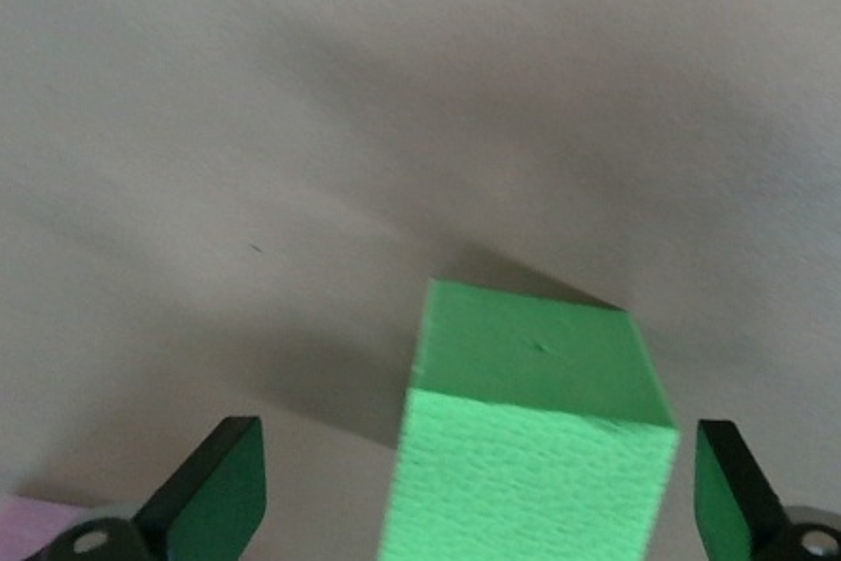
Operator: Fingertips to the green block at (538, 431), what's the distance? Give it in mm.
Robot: Approximately 15 millimetres
